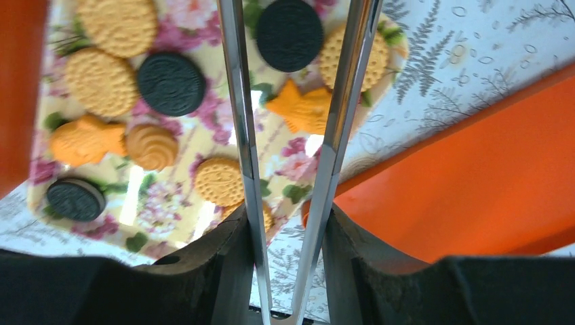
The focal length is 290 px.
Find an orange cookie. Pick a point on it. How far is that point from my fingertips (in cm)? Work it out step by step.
Where the fingertips would meet: pixel (288, 202), depth ~ 14.9 cm
Orange cookie: pixel (87, 138), depth ~ 22.3 cm
Ahead = object depth - fingertip depth = 22.3 - 14.9 = 7.4 cm
Right of the fingertips ~ -15.6 cm
Down from the fingertips ~ -3.9 cm
Straight-line distance = sqrt(ahead**2 + right**2 + down**2) = sqrt(7.4**2 + (-15.6)**2 + (-3.9)**2) = 17.7 cm
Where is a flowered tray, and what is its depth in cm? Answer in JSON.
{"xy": [156, 217], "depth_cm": 28.8}
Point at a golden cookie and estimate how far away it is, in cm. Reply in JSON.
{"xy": [100, 76], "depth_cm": 20.1}
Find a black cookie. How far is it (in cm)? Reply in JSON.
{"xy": [170, 77], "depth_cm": 20.1}
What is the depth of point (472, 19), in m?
0.204
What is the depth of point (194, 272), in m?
0.053
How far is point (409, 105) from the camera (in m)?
0.238
